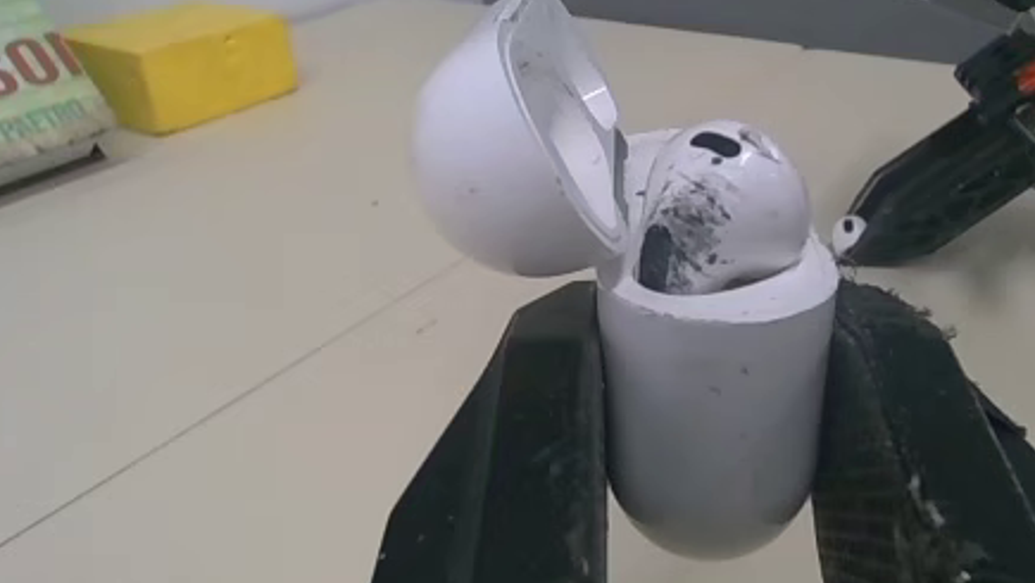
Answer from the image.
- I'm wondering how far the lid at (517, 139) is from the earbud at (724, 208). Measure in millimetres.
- 17 mm
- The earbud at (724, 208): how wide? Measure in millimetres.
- 13 mm
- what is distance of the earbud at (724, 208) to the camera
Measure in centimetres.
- 7.4 cm
